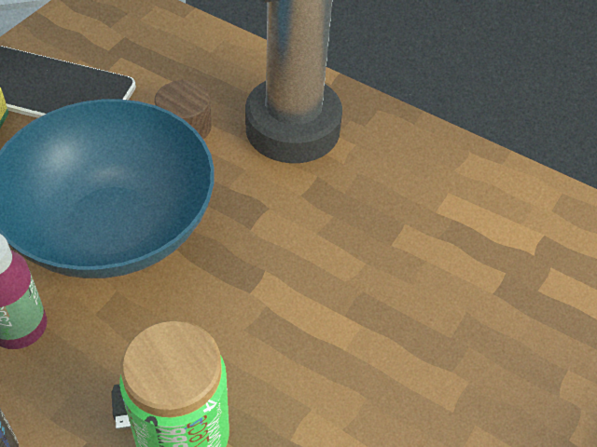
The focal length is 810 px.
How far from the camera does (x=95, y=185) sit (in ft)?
2.35

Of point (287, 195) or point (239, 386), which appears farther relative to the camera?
point (287, 195)

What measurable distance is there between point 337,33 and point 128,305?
1610 millimetres

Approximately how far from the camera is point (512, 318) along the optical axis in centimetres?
65.7

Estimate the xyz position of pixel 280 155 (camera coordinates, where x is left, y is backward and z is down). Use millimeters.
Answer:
(17, -739, -62)

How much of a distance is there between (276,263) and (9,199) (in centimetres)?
22.7

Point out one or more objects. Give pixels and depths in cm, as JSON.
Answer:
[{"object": "bottle", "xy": [3, 291], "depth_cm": 56.4}, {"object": "cylinder", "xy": [187, 103], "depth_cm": 73.9}]

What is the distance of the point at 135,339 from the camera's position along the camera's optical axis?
0.50 meters

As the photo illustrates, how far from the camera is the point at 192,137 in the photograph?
2.267ft

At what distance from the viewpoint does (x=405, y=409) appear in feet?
1.98

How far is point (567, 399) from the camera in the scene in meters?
0.61

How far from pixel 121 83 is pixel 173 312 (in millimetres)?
267

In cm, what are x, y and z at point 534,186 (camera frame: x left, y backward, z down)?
(-21.6, -74.6, -3.4)

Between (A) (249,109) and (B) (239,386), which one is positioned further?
(A) (249,109)

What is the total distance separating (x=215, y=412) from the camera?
50.7 centimetres

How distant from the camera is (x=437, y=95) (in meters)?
2.00

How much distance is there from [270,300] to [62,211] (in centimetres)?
19.9
